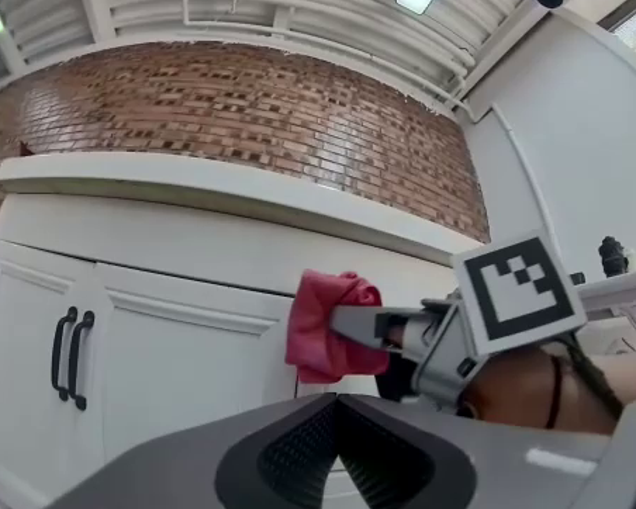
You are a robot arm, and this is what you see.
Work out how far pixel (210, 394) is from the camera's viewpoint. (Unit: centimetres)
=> 19.7
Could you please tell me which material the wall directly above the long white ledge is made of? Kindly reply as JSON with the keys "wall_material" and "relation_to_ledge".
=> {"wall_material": "brick", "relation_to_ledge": "above"}
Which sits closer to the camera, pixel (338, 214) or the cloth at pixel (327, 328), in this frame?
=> cloth at pixel (327, 328)
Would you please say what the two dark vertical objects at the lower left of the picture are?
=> Black cabinet door handles
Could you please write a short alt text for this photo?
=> A hand-worn gripper with a square black-and-white marker holds a pinkish-red cloth in front of white cabinets.
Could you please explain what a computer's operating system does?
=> It manages the computer's hardware and lets other programs run and share its resources.
